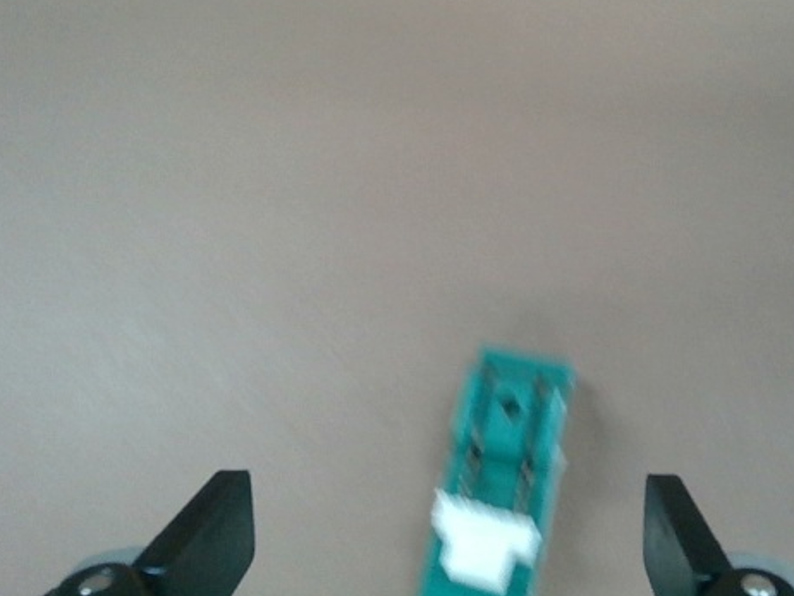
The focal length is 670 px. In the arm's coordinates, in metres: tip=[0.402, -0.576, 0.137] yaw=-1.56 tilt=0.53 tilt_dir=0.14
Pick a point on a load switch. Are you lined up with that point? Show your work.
Load switch: pixel (502, 476)
Where the gripper would land: (484, 530)
Gap right in the image ≈ 0.007 m
Gap up in the image ≈ 0.020 m
Image right, in the arm's axes = (cos(yaw), sin(yaw)) = (cos(-1.56), sin(-1.56)) = (0.011, -1.000)
Image up, in the arm's axes = (-sin(yaw), cos(yaw)) = (1.000, 0.011)
Move = gap right · image right + gap up · image up = 0.007 · (0.011, -1.000) + 0.020 · (1.000, 0.011) = (0.020, -0.007) m
Target = tip + move = (0.402, -0.576) + (0.020, -0.007) = (0.422, -0.583) m
Length of the move = √(0.020² + (-0.007)²) = 0.021 m
Lined up (within 0.02 m)? 0.021 ≥ 0.02, so no
